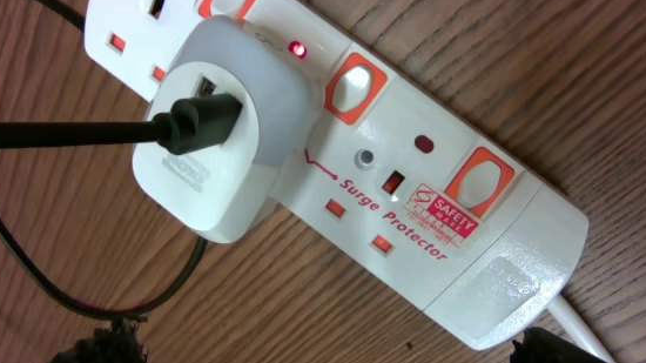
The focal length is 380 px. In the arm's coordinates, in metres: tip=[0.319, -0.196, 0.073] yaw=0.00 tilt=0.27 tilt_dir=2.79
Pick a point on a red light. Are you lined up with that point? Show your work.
Red light: pixel (298, 48)
Where the gripper would land: (373, 250)
Offset right in the picture ≈ -0.028 m
Offset up in the picture ≈ 0.071 m
Picture right, in the arm's axes = (cos(yaw), sin(yaw)) = (cos(0.00), sin(0.00)) = (1.000, 0.000)
Picture up, in the arm's axes = (-sin(yaw), cos(yaw)) = (0.000, 1.000)
Move = offset right * picture right + offset up * picture up = -0.028 * (1.000, 0.000) + 0.071 * (0.000, 1.000) = (-0.028, 0.071) m
New position = tip + move = (0.319, -0.196) + (-0.028, 0.071) = (0.291, -0.125) m
Length of the move = sqrt((-0.028)^2 + 0.071^2) = 0.076 m
Lined up (within 0.02 m)? 0.076 >= 0.02, so no
